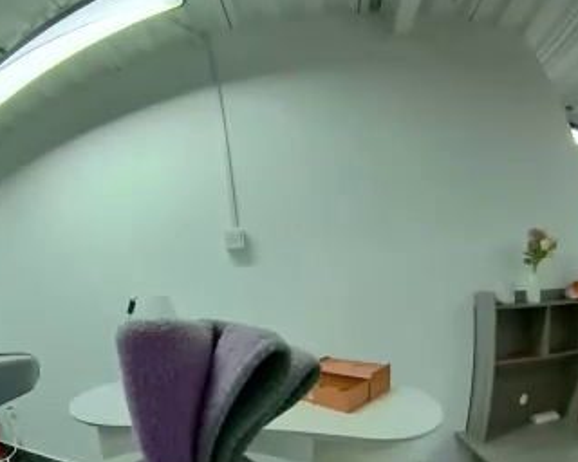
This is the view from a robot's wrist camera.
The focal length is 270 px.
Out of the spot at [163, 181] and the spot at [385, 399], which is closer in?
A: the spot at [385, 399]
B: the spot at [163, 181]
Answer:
A
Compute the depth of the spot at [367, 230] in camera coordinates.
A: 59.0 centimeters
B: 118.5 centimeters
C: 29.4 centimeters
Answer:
B
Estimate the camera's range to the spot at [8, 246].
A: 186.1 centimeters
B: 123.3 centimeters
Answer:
B
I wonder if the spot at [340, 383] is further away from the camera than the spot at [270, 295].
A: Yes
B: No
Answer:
B
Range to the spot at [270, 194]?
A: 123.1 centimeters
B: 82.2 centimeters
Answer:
A
